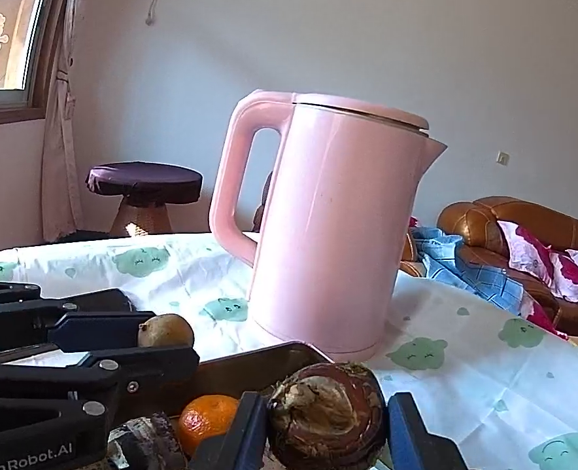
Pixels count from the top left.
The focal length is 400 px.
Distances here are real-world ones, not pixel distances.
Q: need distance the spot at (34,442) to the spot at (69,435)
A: about 1 cm
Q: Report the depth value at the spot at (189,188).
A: about 197 cm
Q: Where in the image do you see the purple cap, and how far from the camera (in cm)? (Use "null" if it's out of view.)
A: null
